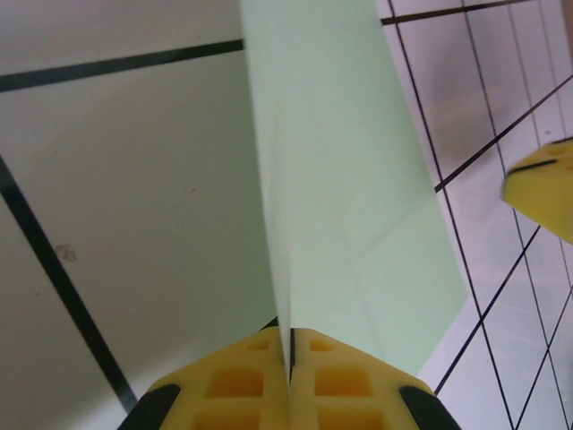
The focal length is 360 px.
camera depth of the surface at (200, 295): 11.6 cm.
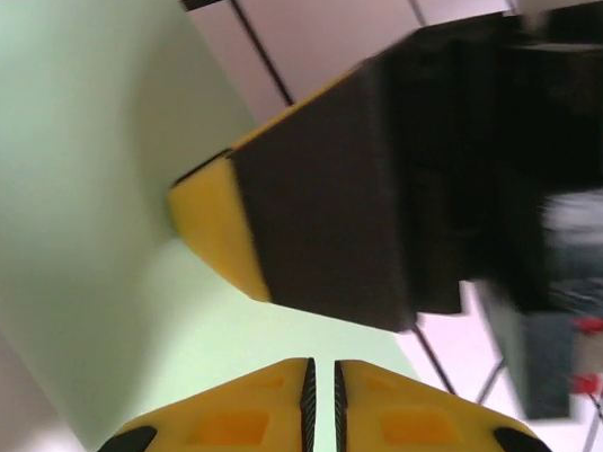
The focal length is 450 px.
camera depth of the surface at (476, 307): 21.1 cm.
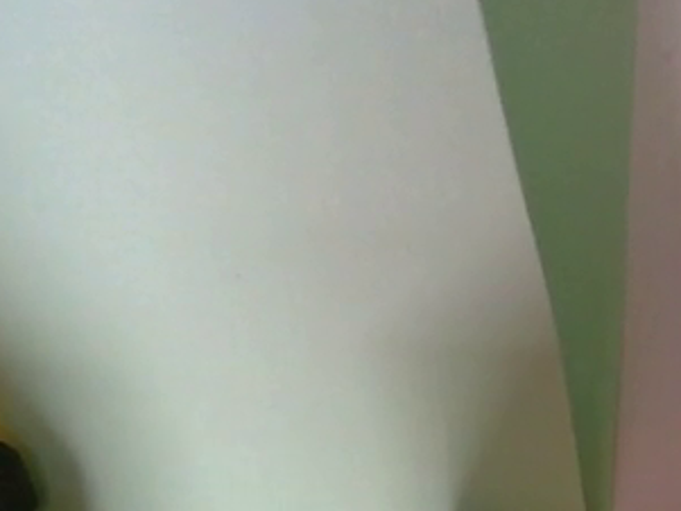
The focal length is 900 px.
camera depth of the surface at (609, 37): 7.8 cm.
